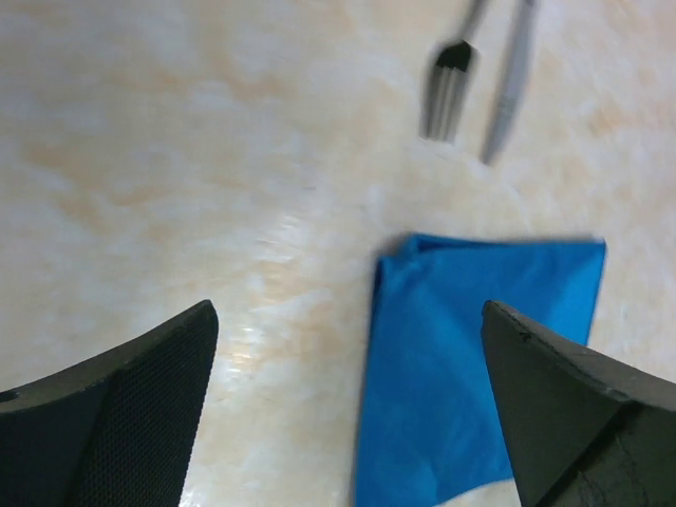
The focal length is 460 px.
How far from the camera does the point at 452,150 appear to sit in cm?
31.5

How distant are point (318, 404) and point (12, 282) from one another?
0.193 meters

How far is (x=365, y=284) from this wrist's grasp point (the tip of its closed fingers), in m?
0.160

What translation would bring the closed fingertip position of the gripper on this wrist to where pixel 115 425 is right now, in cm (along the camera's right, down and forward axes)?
(-4.6, 1.3, -6.3)

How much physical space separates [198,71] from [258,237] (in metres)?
0.092

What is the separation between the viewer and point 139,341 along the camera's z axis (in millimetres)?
110

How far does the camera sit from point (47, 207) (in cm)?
21.1

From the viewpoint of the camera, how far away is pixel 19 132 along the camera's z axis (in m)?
0.199

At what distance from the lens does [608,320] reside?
47.1 cm

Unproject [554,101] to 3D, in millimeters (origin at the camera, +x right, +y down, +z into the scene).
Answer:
(169, -119, 351)

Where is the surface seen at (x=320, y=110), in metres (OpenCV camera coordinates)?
(-0.010, -0.082, 0.262)

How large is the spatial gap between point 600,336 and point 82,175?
48.7cm

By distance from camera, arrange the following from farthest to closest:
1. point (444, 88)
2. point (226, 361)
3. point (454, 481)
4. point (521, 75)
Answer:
point (454, 481) > point (521, 75) > point (444, 88) > point (226, 361)

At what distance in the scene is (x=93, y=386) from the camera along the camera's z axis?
81mm

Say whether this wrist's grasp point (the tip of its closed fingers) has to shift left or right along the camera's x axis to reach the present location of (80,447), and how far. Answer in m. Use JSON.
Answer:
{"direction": "left", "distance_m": 0.046}

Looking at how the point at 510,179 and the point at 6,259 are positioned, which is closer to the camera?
the point at 6,259

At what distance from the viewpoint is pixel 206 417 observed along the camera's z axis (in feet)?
0.907

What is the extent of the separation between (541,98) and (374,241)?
176mm

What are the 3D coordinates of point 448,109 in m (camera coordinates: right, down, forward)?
(0.074, -0.097, 0.304)

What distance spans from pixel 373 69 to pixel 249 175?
0.098m

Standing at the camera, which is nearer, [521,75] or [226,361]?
[226,361]

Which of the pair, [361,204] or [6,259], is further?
[361,204]

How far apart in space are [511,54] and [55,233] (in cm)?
30.4

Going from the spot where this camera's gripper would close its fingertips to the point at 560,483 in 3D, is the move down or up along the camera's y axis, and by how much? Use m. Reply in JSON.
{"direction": "down", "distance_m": 0.028}

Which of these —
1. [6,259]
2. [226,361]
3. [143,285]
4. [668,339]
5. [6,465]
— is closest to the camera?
[6,465]

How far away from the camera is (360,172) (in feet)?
0.933

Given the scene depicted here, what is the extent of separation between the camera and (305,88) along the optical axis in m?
0.254
